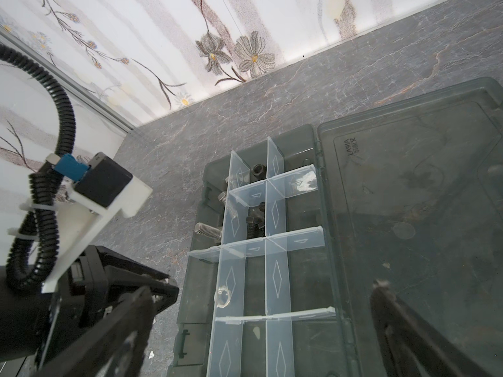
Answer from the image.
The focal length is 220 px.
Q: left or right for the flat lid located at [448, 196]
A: Looks like right.
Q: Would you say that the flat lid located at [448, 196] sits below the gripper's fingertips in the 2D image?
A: No.
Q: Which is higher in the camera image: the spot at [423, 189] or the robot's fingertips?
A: The spot at [423, 189] is higher in the camera image.
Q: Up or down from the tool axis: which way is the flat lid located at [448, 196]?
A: The gripper should go down.
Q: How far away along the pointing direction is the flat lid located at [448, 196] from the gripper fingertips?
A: 5.2in or so.
